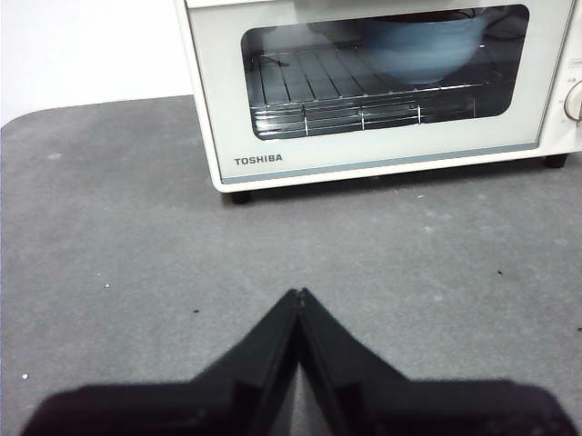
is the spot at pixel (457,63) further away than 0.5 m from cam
no
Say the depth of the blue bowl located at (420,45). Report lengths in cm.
approximately 31.9 cm
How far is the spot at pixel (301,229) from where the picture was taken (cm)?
approximately 35.2 cm
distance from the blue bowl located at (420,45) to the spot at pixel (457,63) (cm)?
approximately 3.5 cm
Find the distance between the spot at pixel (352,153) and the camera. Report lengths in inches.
approximately 14.1 in
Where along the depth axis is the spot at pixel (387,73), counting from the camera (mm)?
approximately 328 mm
